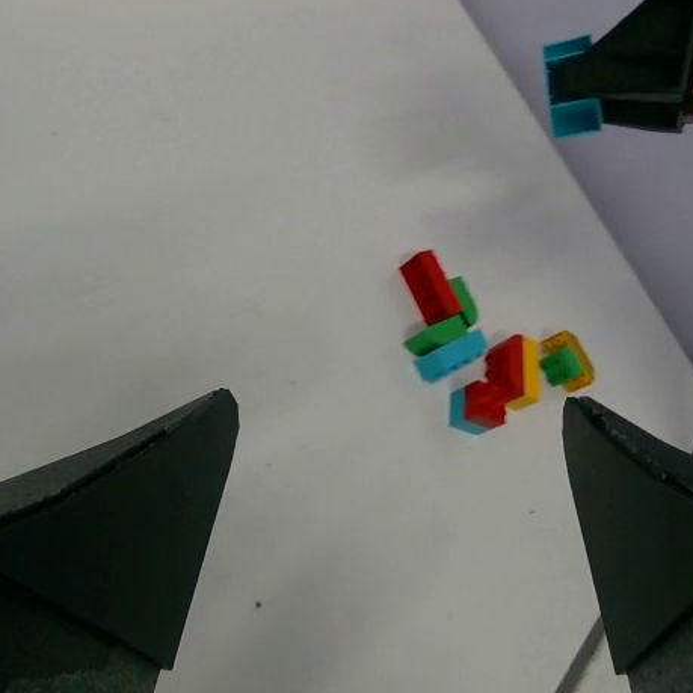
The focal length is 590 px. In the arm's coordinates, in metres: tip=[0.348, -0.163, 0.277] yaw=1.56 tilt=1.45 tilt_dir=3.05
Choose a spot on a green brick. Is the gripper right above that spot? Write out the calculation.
Green brick: at (450, 329)
Where the gripper would land: (146, 558)
Error right in the image ≈ 0.197 m
Error up in the image ≈ 0.208 m
Image right, in the arm's axes = (cos(yaw), sin(yaw)) = (cos(1.56), sin(1.56)) = (0.011, 1.000)
Image up, in the arm's axes = (-sin(yaw), cos(yaw)) = (-1.000, 0.011)
Move = error right × image right + error up × image up = 0.197 × (0.011, 1.000) + 0.208 × (-1.000, 0.011) = (-0.206, 0.199) m
Target = tip + move = (0.348, -0.163) + (-0.206, 0.199) = (0.142, 0.036) m
Length of the move = √((-0.206)² + 0.199²) = 0.286 m
Lined up (within 0.02 m)? 0.286 ≥ 0.02, so no
